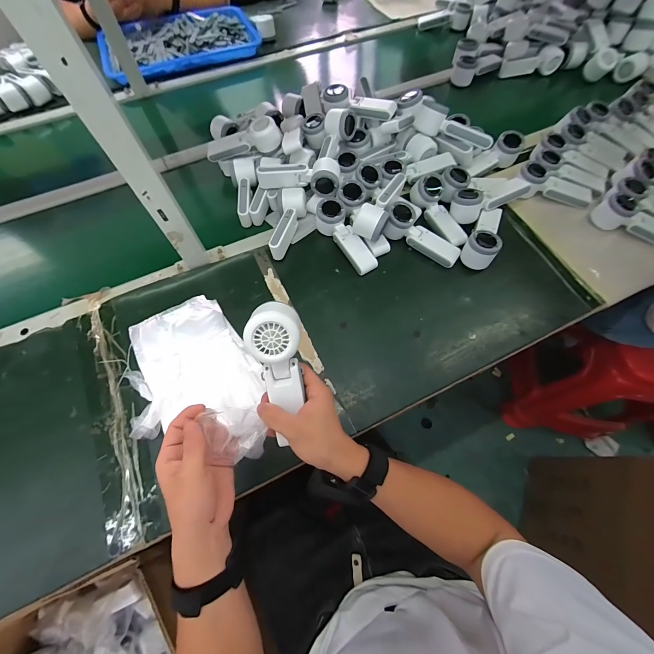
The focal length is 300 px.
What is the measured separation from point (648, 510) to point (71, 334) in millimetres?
1142

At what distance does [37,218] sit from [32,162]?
30.2 centimetres

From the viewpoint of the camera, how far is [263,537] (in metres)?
0.590

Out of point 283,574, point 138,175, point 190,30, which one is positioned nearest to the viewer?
point 138,175

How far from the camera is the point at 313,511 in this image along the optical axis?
23.11 inches

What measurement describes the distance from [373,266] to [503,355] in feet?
0.908

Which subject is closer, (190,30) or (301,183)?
(301,183)

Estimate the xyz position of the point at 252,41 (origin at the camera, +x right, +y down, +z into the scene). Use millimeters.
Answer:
(-231, -889, 930)

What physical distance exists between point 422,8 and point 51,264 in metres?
2.399

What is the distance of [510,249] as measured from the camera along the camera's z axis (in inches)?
22.96

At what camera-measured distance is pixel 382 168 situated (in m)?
0.629

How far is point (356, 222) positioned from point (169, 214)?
31.4 cm

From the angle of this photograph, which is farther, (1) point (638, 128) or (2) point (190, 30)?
(2) point (190, 30)

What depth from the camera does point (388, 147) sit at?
2.250 feet

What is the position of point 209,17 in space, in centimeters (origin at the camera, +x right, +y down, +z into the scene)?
(-38.8, -102.3, 98.5)

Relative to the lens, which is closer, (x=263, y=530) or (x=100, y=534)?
(x=100, y=534)

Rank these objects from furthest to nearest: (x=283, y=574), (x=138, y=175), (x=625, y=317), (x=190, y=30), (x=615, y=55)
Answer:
1. (x=190, y=30)
2. (x=615, y=55)
3. (x=625, y=317)
4. (x=283, y=574)
5. (x=138, y=175)

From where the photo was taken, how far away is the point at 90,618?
1.949 feet

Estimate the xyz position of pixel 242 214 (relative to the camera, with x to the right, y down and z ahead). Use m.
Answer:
(-0.173, -0.231, 0.612)

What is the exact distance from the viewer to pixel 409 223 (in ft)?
1.900

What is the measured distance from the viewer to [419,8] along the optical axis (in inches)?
40.81

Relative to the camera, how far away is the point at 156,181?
421mm

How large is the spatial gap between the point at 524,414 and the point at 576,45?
43.78 inches
